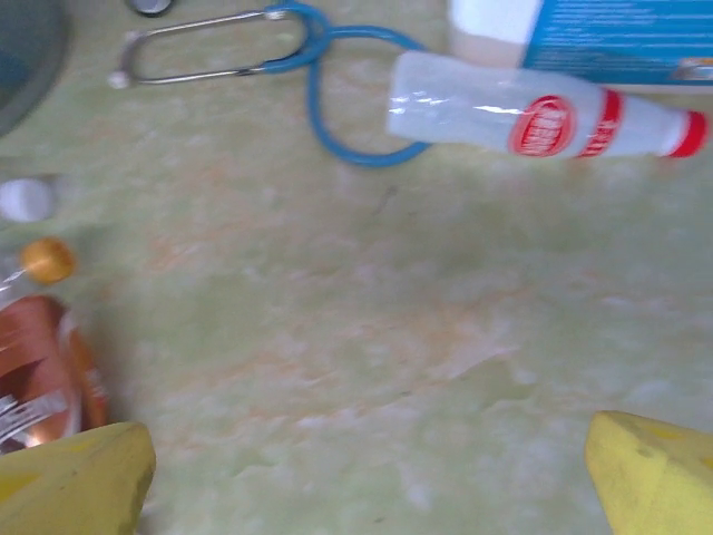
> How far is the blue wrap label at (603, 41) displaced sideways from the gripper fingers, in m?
0.152m right
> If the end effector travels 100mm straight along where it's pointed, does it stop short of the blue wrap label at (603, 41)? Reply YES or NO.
YES
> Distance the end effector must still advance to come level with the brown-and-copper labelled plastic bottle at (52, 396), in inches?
Approximately 4.6in
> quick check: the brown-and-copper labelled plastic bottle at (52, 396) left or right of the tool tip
Left
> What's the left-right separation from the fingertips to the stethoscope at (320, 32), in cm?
3.5cm left
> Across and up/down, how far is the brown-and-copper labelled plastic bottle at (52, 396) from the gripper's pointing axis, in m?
0.171m left; 0.091m down
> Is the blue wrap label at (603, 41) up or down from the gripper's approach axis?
Up
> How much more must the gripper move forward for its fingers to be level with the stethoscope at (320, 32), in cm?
Approximately 34.7cm
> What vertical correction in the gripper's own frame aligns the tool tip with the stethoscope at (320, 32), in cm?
10.0cm up
